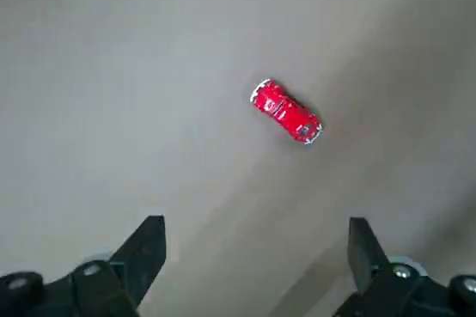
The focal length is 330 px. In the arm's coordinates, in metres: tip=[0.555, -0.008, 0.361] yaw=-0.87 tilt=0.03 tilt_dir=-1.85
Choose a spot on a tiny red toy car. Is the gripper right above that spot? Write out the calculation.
Tiny red toy car: pixel (270, 97)
Where the gripper would land: (271, 116)
Gap right in the picture ≈ -0.002 m
Gap up in the picture ≈ 0.028 m
Picture right, in the arm's axes = (cos(yaw), sin(yaw)) = (cos(-0.87), sin(-0.87)) = (0.645, -0.764)
Picture up, in the arm's axes = (-sin(yaw), cos(yaw)) = (0.764, 0.645)
Move = gap right * picture right + gap up * picture up = -0.002 * (0.645, -0.764) + 0.028 * (0.764, 0.645) = (0.020, 0.020) m
Goal = tip + move = (0.555, -0.008) + (0.020, 0.020) = (0.575, 0.012) m
Length of the move = sqrt(0.020^2 + 0.020^2) = 0.028 m
Lined up (within 0.02 m)? 0.028 >= 0.02, so no
